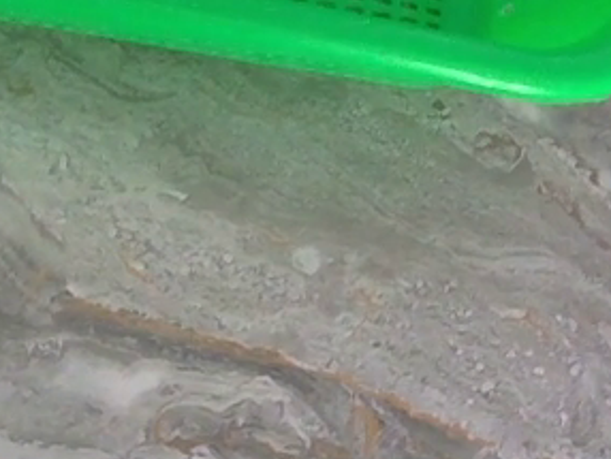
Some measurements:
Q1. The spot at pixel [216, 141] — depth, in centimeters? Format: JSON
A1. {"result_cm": 31}

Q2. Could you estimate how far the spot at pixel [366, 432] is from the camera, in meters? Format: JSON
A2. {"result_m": 0.31}

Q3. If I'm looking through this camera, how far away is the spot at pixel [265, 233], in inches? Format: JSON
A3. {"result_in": 12}

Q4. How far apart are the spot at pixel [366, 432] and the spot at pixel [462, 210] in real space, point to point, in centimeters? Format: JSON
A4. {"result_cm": 9}

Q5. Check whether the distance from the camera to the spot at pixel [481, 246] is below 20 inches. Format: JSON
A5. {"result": true}

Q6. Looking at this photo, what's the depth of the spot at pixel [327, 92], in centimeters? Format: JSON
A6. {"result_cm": 33}

